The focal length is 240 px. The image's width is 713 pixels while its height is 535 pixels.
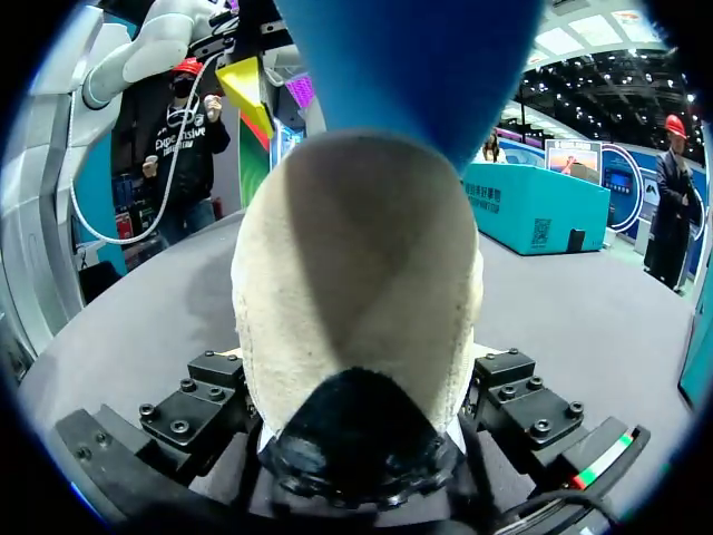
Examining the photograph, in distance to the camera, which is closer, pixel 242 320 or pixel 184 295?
pixel 242 320

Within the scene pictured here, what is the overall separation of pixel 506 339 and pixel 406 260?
0.476 ft

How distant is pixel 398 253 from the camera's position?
6.1 cm

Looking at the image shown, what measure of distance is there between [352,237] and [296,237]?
15 mm

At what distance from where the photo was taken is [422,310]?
61 millimetres

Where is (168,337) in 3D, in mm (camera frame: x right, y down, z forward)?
(-160, 67, 139)

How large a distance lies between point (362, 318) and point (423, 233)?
2.7cm

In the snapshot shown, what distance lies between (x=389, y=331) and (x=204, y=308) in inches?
8.00

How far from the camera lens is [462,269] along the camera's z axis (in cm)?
6.2

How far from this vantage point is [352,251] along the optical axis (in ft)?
0.20

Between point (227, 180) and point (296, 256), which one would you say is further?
point (227, 180)

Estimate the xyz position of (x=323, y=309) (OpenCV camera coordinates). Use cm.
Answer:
(-1.0, 1.4, 6.0)

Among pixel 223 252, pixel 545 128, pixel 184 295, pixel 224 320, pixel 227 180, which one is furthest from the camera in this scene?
pixel 545 128

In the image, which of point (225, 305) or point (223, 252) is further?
point (223, 252)

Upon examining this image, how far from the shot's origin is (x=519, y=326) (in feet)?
0.52

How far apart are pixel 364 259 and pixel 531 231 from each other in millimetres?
352

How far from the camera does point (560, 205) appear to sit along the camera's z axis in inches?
10.93

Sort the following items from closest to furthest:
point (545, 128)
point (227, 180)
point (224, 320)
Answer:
point (224, 320) → point (227, 180) → point (545, 128)

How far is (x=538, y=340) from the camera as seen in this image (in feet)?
0.46

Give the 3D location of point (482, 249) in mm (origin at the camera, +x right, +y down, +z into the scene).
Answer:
(192, -11, 339)

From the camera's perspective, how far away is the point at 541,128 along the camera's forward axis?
515.2 centimetres

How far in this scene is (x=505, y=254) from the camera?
31.5cm
